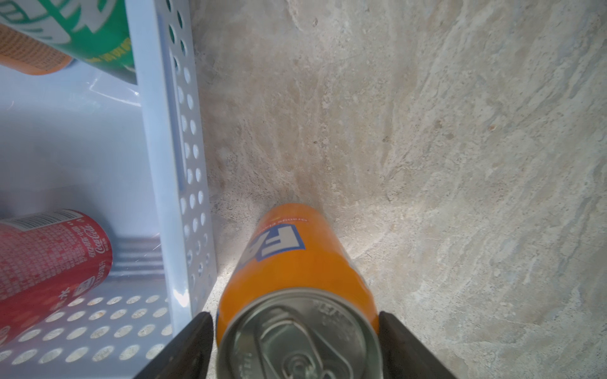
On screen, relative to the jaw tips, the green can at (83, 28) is higher.
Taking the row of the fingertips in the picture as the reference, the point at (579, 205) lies above it.
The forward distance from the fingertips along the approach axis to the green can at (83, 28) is 0.048 meters.
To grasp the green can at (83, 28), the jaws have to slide left.
